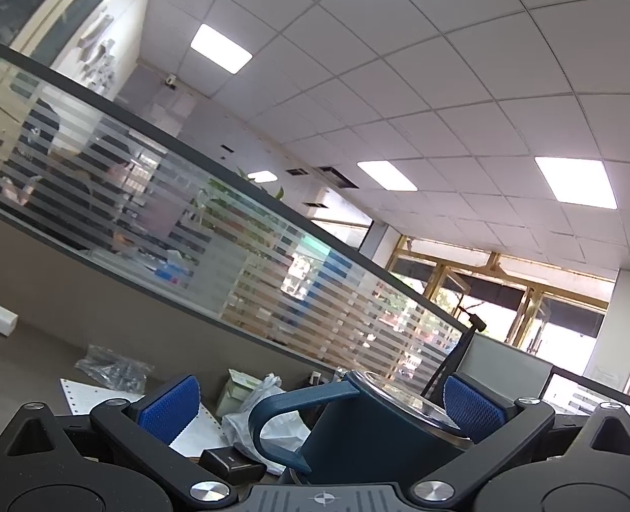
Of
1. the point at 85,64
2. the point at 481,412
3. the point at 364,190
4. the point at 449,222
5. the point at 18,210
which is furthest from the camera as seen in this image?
the point at 364,190

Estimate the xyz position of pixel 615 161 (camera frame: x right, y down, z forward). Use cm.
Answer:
(193.0, -67.0, 185.6)

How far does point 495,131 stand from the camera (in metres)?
2.43

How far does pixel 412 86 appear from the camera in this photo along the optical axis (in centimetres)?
248.6

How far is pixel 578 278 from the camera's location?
3.60 metres

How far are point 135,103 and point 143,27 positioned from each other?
119.5 cm

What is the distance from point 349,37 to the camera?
2.29m

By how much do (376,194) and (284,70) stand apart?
2293mm

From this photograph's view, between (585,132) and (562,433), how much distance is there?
8.271 feet

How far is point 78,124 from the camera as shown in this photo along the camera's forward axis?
450 mm

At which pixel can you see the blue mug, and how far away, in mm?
[376, 439], 112 mm

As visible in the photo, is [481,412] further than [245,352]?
No

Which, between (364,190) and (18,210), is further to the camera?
(364,190)

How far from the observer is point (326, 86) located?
10.017 feet

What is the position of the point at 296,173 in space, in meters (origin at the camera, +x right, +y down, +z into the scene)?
(-0.268, -1.178, 5.332)

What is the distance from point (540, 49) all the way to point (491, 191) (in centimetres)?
187.2

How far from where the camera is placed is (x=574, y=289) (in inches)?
142.17

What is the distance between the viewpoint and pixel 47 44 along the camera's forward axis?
0.84 meters
